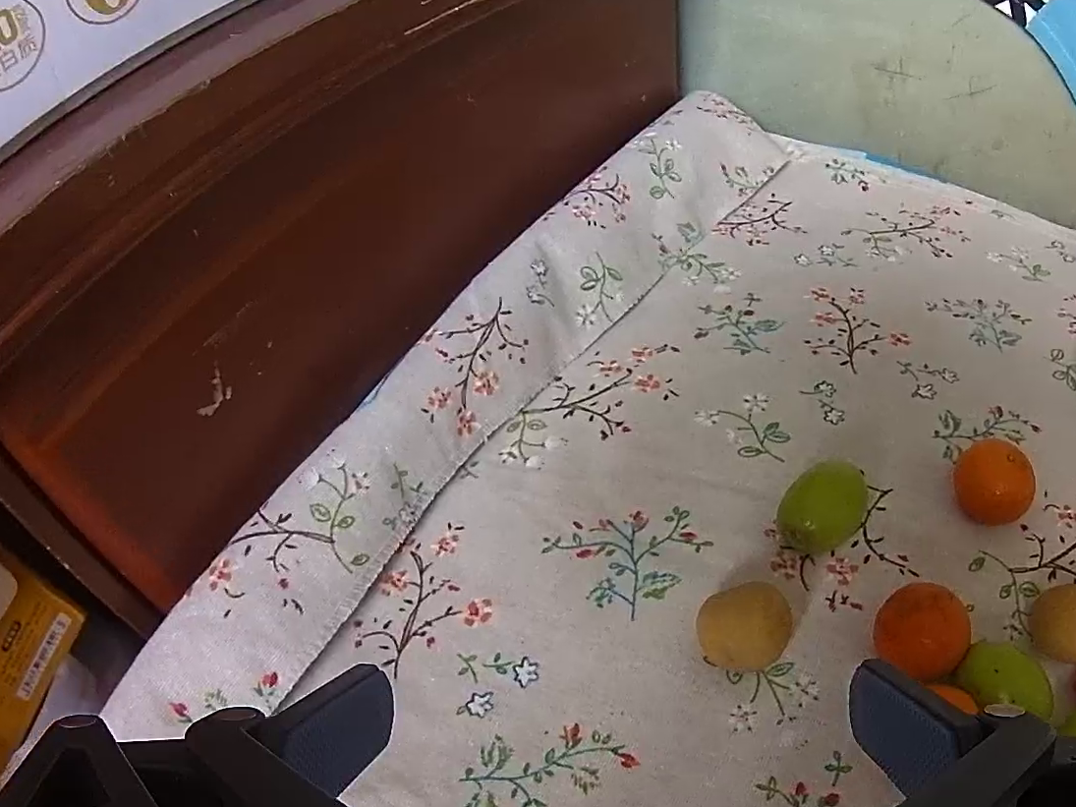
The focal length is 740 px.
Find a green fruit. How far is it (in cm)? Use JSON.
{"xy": [993, 672], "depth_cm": 19.7}
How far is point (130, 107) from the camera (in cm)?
14.6
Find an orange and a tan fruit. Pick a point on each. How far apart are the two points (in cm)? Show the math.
Orange: pixel (922, 632), depth ≈ 20.6 cm
Tan fruit: pixel (742, 623), depth ≈ 21.7 cm
Gap in the image plane ≈ 5.4 cm
Depth gap = 21.7 - 20.6 = 1.1 cm
Straight-line distance = √(gap in the image plane² + depth gap²) = √(5.4² + 1.1²) = 5.5 cm
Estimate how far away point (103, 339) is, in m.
0.17
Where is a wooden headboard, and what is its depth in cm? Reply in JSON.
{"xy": [152, 309], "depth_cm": 17.8}
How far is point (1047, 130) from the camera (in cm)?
35.5
